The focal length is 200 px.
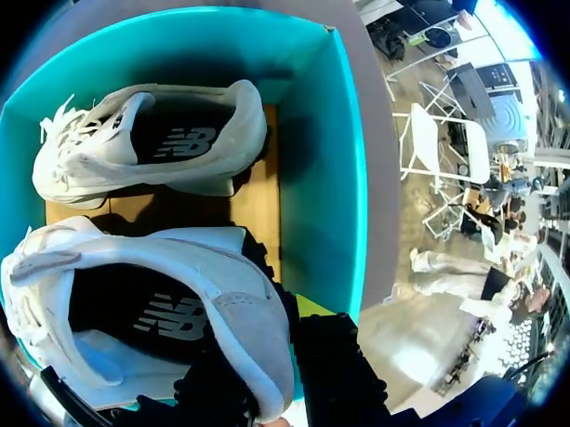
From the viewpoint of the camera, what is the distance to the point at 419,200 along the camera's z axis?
1526 mm

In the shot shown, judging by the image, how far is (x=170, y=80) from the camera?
14.0cm

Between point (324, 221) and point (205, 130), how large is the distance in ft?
0.43

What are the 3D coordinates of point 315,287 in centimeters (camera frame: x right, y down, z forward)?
(2.6, 6.3, 15.6)

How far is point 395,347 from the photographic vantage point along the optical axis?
5.322 feet

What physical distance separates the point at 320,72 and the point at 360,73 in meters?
0.24

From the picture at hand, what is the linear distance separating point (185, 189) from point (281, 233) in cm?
11.9

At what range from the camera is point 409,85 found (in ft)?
4.91

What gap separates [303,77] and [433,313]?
10.146 feet

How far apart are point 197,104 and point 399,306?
6.918 ft

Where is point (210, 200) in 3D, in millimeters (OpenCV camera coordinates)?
(-82, -15, 206)

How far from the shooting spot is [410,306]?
1.62 metres

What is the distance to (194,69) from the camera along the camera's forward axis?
13.4cm

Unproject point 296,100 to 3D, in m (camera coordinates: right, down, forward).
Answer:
(0.012, -0.113, 0.174)

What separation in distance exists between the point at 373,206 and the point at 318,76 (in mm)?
224

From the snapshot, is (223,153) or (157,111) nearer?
(223,153)

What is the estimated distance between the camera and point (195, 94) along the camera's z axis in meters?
0.12

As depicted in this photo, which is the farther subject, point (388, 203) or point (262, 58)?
point (388, 203)

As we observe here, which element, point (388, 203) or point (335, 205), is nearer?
point (335, 205)

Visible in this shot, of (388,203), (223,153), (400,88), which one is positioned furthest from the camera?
(400,88)

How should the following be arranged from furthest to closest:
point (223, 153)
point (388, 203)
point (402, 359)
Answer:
1. point (402, 359)
2. point (388, 203)
3. point (223, 153)

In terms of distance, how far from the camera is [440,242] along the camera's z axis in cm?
174.3

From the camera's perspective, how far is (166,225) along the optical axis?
0.622 feet
